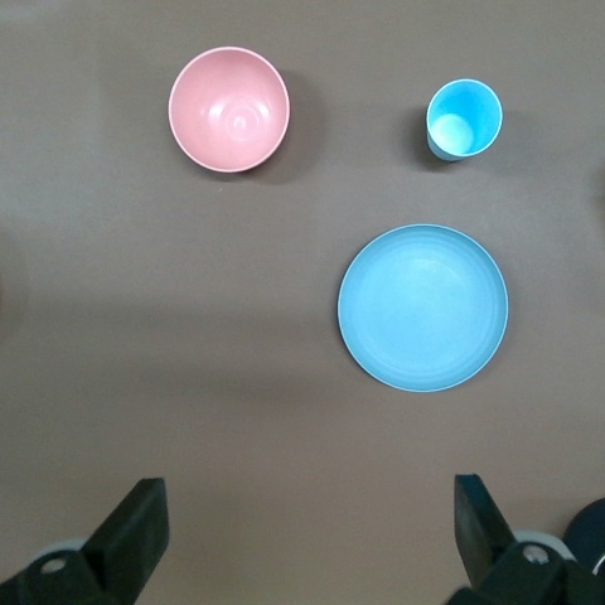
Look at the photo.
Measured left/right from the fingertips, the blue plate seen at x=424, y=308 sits 112 mm to the right.
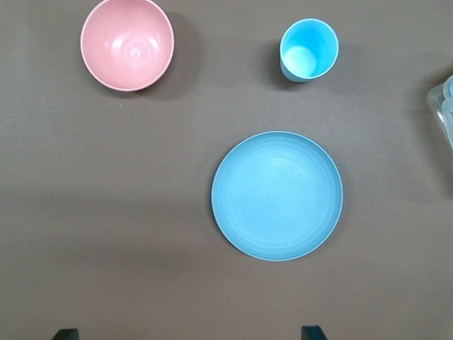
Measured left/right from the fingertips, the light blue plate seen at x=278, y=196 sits 113 mm to the right.
